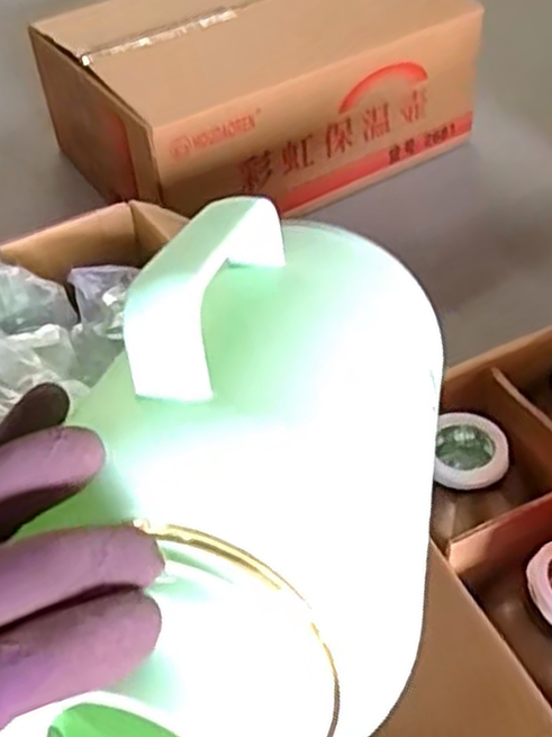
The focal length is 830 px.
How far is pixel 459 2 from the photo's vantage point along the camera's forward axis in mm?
1426

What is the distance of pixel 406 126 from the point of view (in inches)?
57.75

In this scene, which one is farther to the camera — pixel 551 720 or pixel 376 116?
pixel 376 116

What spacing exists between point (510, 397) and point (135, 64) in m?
0.958

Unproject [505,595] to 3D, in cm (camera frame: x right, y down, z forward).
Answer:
(14.5, 14.2, 54.9)

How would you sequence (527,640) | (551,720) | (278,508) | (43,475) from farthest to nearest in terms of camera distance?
(527,640) > (551,720) > (278,508) > (43,475)

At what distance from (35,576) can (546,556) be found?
0.391m

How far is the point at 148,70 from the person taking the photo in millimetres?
1311

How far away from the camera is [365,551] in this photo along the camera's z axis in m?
0.251

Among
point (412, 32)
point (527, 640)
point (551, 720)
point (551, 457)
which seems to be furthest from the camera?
point (412, 32)

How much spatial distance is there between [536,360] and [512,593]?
18.6 cm

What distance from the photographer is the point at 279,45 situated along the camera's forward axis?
1.330m

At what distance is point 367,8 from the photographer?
4.569 feet

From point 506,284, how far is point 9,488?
3.625 feet

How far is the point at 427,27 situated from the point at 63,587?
4.471 ft

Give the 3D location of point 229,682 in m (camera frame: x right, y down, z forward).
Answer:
(-0.011, 0.071, 0.198)

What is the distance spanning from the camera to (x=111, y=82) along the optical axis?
130.5 centimetres

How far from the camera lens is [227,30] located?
51.82 inches

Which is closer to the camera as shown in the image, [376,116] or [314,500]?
[314,500]

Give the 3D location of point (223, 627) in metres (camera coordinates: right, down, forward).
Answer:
(-0.013, 0.060, 0.200)

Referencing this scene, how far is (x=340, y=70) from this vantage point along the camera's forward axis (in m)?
1.322

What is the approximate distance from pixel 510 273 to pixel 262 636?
1.109m

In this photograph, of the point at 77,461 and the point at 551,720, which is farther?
the point at 551,720
